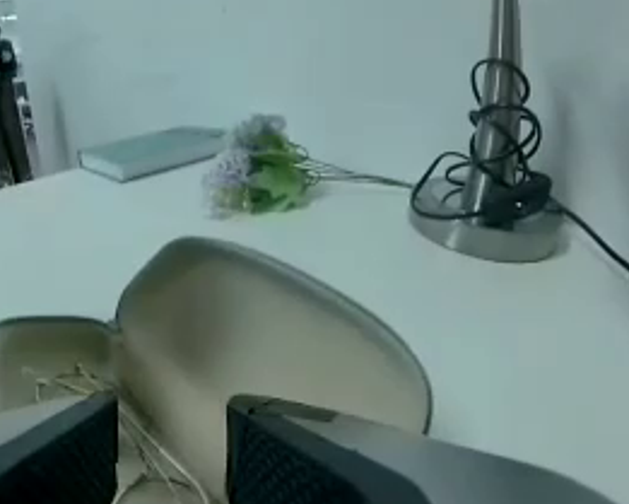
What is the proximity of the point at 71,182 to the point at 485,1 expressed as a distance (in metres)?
0.591

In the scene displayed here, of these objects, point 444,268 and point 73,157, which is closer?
point 444,268

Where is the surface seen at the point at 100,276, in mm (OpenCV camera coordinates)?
(-167, 23, 256)

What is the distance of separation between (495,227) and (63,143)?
4.930 ft

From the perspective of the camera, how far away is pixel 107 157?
487mm

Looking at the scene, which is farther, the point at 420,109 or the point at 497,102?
the point at 420,109

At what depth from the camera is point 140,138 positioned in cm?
60.4

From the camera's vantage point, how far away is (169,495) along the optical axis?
12.2 centimetres

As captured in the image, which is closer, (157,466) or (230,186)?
(157,466)

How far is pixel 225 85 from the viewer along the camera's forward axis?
1.944ft

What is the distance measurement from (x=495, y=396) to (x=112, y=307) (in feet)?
0.784

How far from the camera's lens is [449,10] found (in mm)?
370

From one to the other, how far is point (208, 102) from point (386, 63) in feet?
1.152

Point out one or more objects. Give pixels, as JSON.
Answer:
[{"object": "case", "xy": [297, 317]}]

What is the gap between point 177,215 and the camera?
0.368 metres

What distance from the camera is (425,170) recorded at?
0.457 meters

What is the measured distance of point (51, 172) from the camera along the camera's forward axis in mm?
1417

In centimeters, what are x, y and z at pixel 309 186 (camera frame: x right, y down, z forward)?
(-0.4, -7.8, 44.7)
